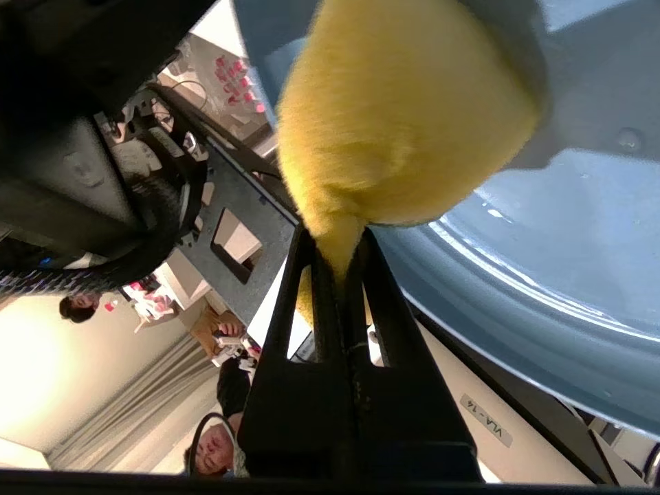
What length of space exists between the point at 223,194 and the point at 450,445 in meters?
0.33

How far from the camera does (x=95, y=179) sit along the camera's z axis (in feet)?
0.40

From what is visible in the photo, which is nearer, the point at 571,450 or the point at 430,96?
the point at 430,96

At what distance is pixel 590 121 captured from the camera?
0.12m

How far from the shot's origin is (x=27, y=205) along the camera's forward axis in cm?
10.3

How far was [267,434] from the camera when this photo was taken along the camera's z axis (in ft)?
0.23

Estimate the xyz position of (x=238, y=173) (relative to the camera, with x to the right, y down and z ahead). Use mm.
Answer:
(-74, -60, 351)

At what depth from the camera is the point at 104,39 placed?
0.12m

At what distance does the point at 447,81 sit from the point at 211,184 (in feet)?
0.99

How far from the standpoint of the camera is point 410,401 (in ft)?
0.26

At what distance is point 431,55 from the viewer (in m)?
0.10

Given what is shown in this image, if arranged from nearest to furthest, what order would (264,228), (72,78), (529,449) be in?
(72,78)
(529,449)
(264,228)

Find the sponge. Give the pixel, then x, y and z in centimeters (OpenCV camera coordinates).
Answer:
(399, 117), at (1.6, -3.0, 10.3)

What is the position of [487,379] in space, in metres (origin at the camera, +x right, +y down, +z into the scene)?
(0.107, 0.091, 0.312)

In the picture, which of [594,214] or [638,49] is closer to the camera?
[638,49]

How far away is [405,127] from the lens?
103 millimetres

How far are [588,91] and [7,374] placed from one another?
385.1 cm

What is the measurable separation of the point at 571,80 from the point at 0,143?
0.456 feet
